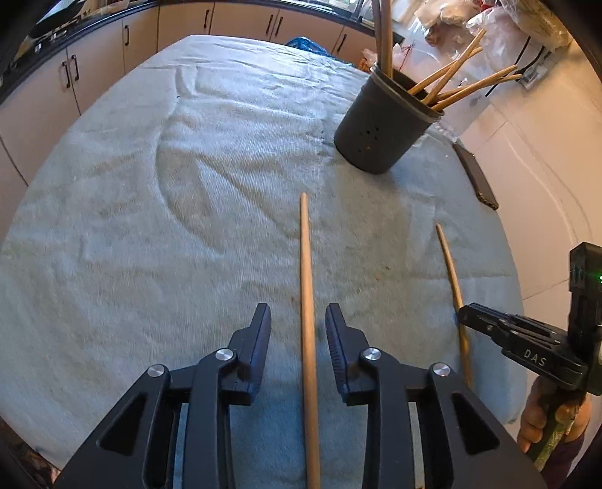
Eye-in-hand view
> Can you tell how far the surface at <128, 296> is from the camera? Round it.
11 centimeters.
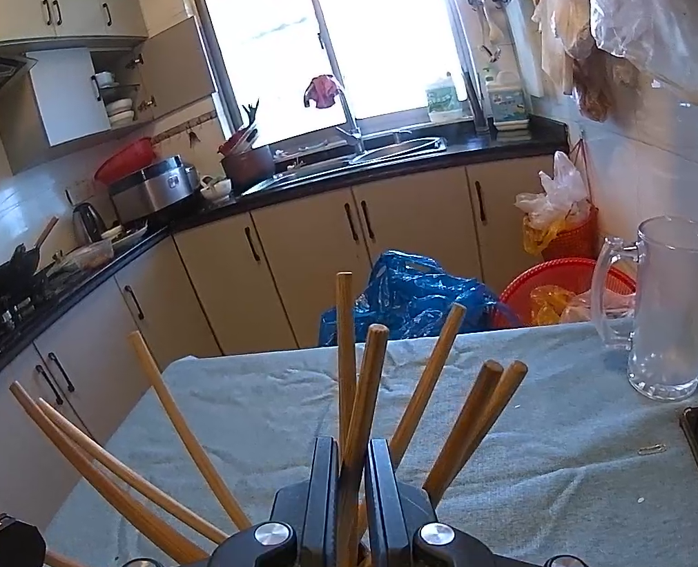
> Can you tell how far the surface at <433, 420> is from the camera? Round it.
37 centimeters.
